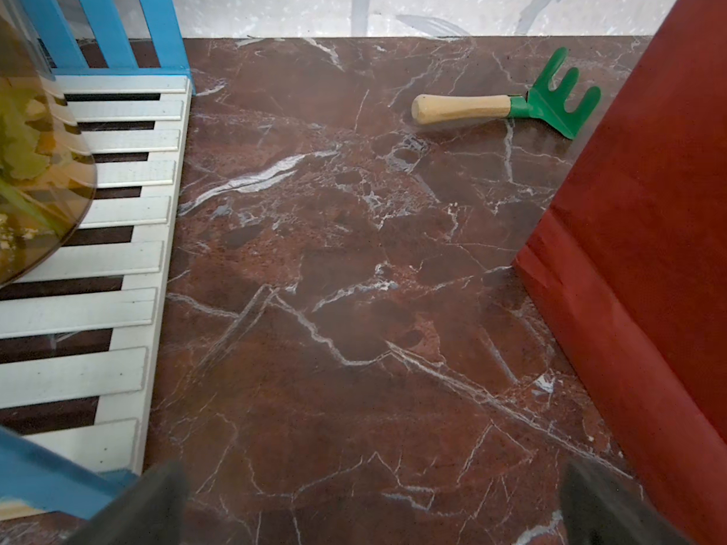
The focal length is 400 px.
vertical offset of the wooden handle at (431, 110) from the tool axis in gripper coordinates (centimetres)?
You'd move 4.4 cm up.
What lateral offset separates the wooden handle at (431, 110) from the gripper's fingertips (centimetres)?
Estimate: 4.8 cm right.
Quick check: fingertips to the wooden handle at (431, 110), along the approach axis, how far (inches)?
10.8 in along the approach axis.
